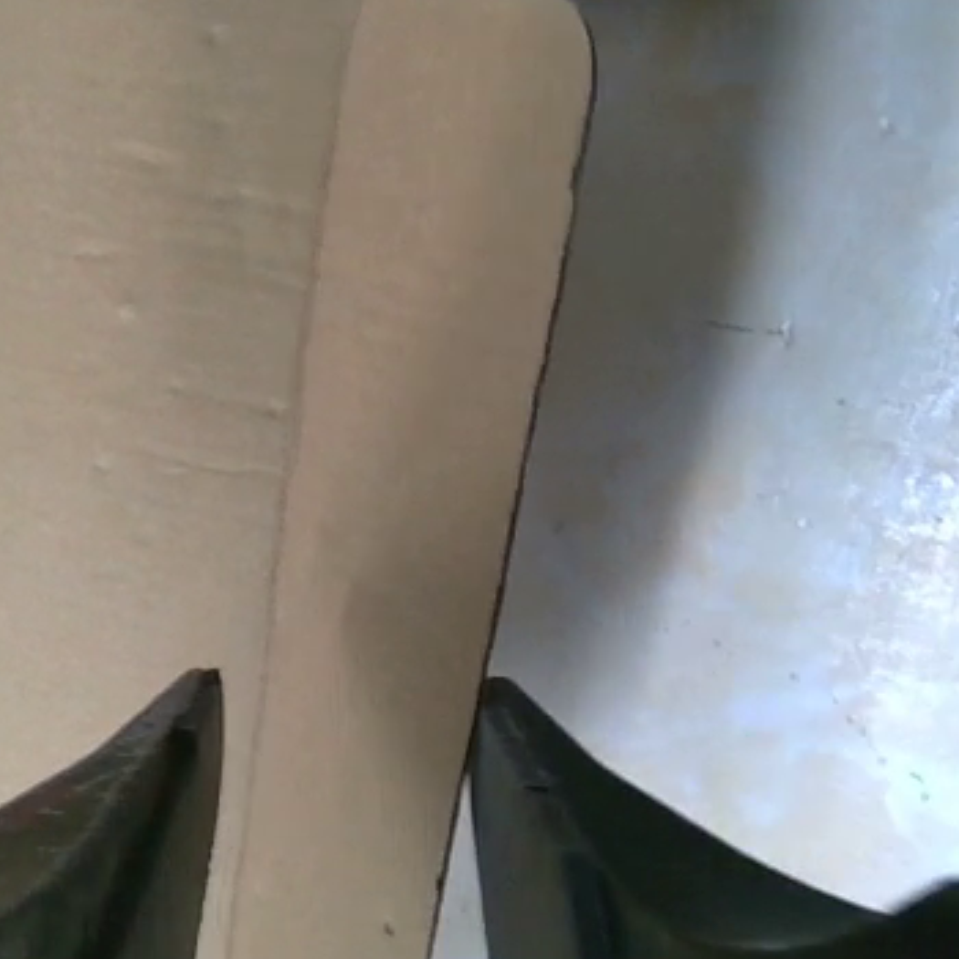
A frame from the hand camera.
Measured left/right from the fingertips, the brown cardboard box @ (23, 280) sits 0.05 m to the left.
Along where the gripper points, the separation between its tips and the brown cardboard box @ (23, 280) is 0.07 m.
